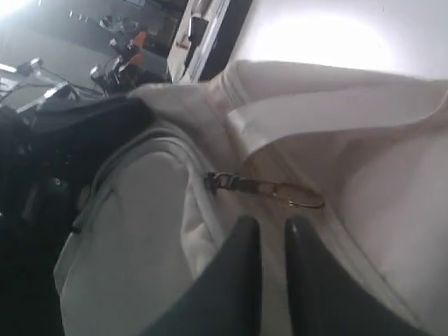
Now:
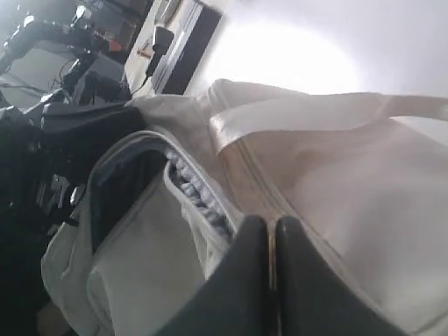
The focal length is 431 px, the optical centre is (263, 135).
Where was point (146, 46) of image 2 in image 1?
[184, 37]
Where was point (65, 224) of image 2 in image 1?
[72, 233]
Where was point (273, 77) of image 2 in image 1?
[307, 55]
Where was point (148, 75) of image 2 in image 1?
[186, 67]
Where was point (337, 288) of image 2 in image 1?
on the gripper
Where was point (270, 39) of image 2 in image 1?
[303, 14]
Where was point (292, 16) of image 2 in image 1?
out of view
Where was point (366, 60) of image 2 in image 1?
[411, 23]
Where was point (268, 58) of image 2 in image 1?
[301, 35]
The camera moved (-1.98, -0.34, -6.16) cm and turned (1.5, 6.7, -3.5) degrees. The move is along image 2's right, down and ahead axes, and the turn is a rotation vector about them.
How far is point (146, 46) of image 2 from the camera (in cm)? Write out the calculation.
Same point in image 1: (184, 37)
Lens distortion: small
Corrected for the turn = (184, 37) rotated by (-1.5, -6.7, 3.5) degrees = (137, 40)
Parallax in x = 137 − 146 = -9 px, too small to triangulate
Estimated depth ≈ 165.8 cm
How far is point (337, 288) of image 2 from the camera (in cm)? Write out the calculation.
Same point in image 1: it moves with the camera, so can't triangulate
Estimated depth ≈ 8.1 cm
